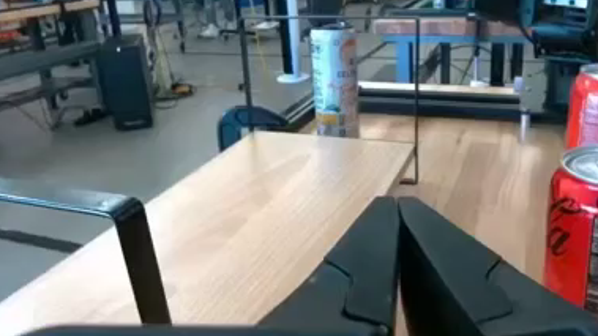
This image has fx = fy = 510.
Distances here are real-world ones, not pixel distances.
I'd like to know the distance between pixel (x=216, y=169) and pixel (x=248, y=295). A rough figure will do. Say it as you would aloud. Twenty-two centimetres
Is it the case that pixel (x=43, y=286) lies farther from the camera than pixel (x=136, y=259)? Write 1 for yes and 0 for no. 1
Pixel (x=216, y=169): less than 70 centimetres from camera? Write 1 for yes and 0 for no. 1
